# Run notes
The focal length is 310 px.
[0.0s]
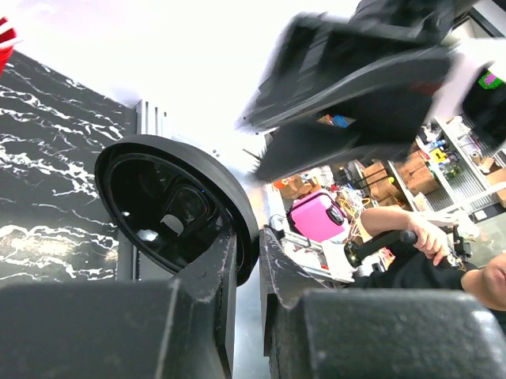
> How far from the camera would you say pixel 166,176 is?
6.0 in
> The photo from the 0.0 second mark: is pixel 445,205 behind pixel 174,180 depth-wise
yes
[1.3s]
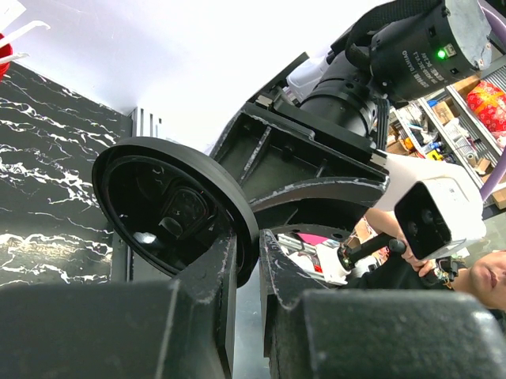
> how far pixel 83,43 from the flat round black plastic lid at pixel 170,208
27.8 in
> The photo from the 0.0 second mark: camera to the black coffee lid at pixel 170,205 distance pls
6.5 in
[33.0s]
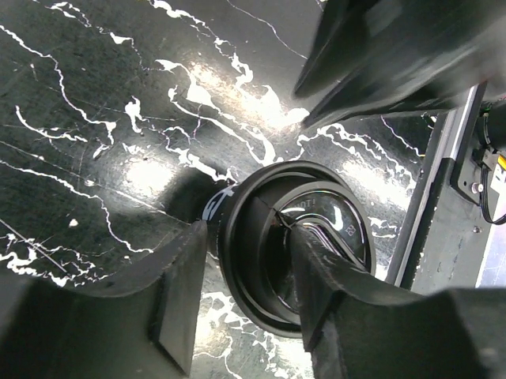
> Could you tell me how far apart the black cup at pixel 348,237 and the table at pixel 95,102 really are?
6.9 in
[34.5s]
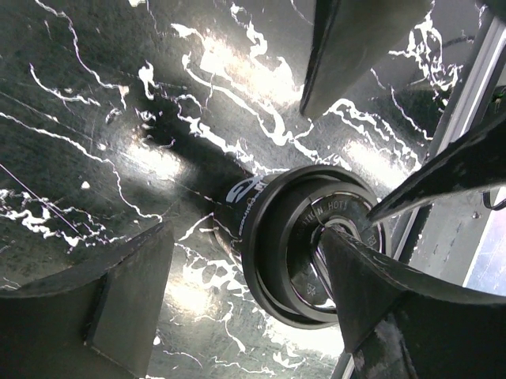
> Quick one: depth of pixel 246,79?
9.4 in
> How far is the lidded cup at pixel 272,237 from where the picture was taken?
5.8 in
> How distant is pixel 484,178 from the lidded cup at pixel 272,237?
3.5 in
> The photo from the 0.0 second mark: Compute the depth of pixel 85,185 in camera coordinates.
23.2 in
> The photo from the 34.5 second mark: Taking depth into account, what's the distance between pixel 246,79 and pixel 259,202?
5.0 in
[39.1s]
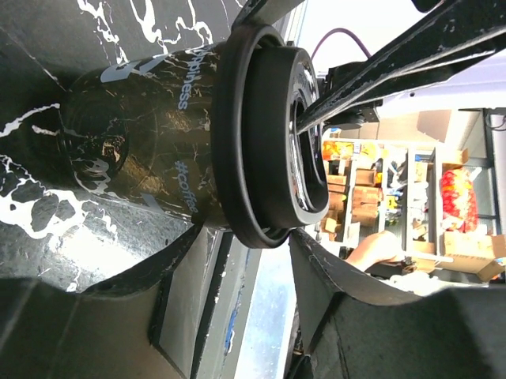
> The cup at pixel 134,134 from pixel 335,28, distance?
27.4 in
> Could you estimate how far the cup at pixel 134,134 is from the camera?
4.5 in
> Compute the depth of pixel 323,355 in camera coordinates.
3.3 in
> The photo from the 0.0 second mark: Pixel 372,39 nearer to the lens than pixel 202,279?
no
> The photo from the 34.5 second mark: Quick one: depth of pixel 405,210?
4.5 in
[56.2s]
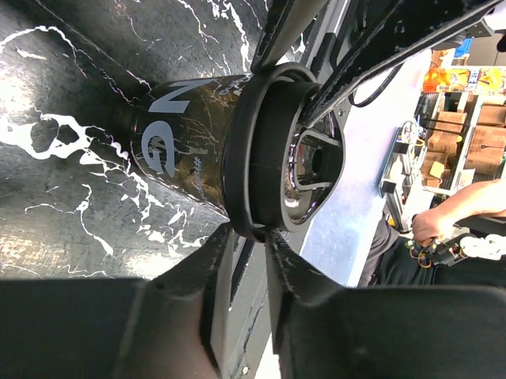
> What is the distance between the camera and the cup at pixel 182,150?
5.6 in
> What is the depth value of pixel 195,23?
8.1 in
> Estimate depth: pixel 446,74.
33.0 in
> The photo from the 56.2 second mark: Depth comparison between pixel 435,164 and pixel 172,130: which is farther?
pixel 435,164
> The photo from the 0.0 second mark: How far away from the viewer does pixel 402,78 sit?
7.1 in
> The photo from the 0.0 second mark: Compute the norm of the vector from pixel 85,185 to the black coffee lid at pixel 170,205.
20.0 in
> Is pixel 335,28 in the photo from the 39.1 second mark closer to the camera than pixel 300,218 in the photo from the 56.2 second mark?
no
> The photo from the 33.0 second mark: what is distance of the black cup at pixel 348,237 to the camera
6.2 in
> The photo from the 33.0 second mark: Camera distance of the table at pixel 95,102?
7.8 in
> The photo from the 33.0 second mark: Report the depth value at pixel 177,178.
8.8 in
